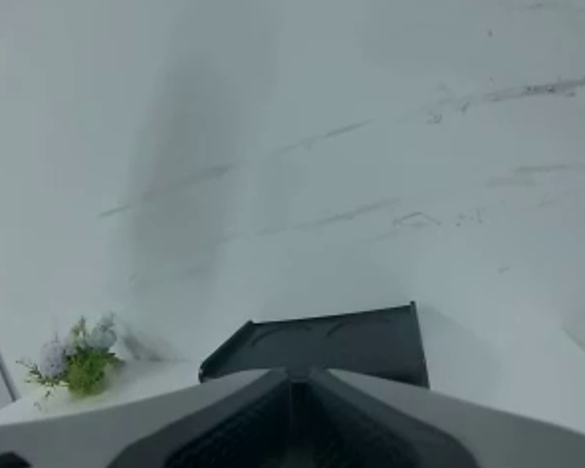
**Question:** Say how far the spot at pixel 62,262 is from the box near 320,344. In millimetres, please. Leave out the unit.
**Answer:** 605

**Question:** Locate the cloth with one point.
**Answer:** No cloth visible.

